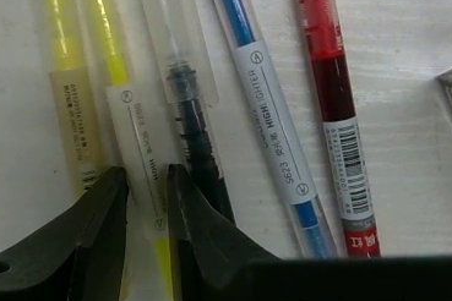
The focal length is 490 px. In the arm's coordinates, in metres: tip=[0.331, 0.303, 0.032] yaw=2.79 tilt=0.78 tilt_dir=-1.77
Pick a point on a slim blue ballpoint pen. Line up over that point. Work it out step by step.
Slim blue ballpoint pen: at (288, 165)
Spot straight below the gripper: (147, 175)
Offset right in the image: about 0.042 m
Offset up in the image: about 0.004 m
Image right, in the arm's axes = (cos(yaw), sin(yaw)) = (cos(2.79), sin(2.79)) = (-0.939, 0.344)
Image up, in the arm's axes = (-sin(yaw), cos(yaw)) = (-0.344, -0.939)
Move = offset right * image right + offset up * image up = 0.042 * (-0.939, 0.344) + 0.004 * (-0.344, -0.939) = (-0.041, 0.011) m
Target = tip + move = (0.331, 0.303) + (-0.041, 0.011) = (0.290, 0.314) m
Length of the move = sqrt((-0.041)^2 + 0.011^2) = 0.042 m
Lined up already (within 0.02 m)? 0.042 >= 0.02, so no
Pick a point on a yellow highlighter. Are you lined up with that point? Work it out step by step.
Yellow highlighter: at (130, 121)
Spot straight below the gripper: (147, 175)
Offset right in the image: about -0.005 m
Offset up in the image: about 0.017 m
Image right, in the arm's axes = (cos(yaw), sin(yaw)) = (cos(2.79), sin(2.79)) = (-0.939, 0.344)
Image up, in the arm's axes = (-sin(yaw), cos(yaw)) = (-0.344, -0.939)
Move = offset right * image right + offset up * image up = -0.005 * (-0.939, 0.344) + 0.017 * (-0.344, -0.939) = (-0.001, -0.018) m
Target = tip + move = (0.331, 0.303) + (-0.001, -0.018) = (0.330, 0.285) m
Length of the move = sqrt((-0.001)^2 + (-0.018)^2) = 0.018 m
Lined up (within 0.02 m)? 0.018 < 0.02, so yes
